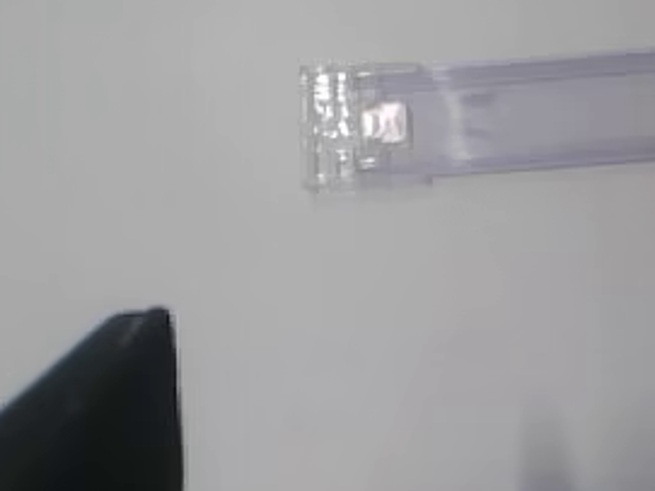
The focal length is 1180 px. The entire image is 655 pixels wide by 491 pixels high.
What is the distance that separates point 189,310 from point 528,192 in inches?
4.00

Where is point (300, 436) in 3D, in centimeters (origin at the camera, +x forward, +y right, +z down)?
(33.1, -0.7, 5.1)

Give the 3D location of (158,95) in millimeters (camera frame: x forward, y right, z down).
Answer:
(366, -52, -46)

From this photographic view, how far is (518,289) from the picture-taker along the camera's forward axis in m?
0.330

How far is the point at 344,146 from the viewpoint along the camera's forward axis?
1.149ft

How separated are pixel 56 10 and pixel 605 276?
19.0 cm

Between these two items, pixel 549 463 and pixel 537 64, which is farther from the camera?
pixel 537 64

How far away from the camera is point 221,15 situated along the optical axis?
0.369 m

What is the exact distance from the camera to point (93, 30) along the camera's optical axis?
0.375 meters

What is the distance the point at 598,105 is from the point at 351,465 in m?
0.122

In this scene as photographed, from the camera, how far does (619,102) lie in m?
0.338

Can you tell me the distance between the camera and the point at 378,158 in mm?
347

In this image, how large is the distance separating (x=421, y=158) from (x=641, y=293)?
7.3 centimetres

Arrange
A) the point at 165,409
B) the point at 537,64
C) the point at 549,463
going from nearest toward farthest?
1. the point at 165,409
2. the point at 549,463
3. the point at 537,64

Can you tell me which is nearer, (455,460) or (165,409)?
(165,409)

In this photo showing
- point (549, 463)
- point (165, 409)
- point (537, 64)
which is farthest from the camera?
point (537, 64)

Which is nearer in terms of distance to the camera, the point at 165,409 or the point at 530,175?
the point at 165,409

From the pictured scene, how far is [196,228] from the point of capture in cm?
35.2

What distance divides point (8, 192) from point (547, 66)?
0.165 m

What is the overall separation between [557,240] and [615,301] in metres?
0.023

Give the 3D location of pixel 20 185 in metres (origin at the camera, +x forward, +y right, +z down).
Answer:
(0.366, -0.091, -0.019)

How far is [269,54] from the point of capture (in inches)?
14.28

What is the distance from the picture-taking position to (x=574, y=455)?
1.038ft
